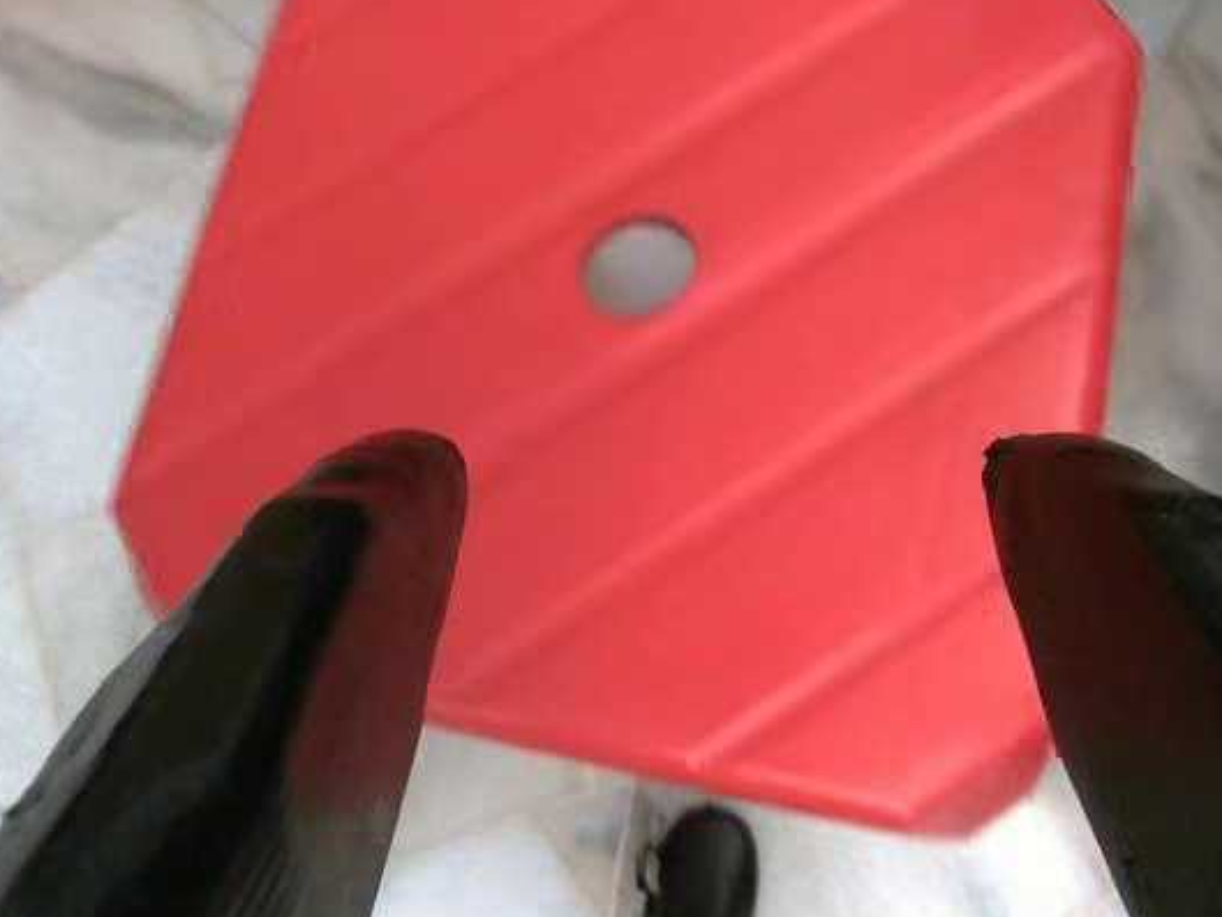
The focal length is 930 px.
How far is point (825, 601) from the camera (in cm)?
23.2
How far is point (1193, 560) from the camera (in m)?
0.068
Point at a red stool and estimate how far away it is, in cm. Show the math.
Position in the image: (643, 102)
Edge pixels: (195, 252), (1104, 403)
Size in pixels = √((1104 - 195)² + (403 - 252)²) = 921 px
Actual size ≈ 26.0 cm
Depth = focal length × actual size / size in pixels = 930 × 26.0 / 921 = 26.3 cm
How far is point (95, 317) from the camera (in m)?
0.762
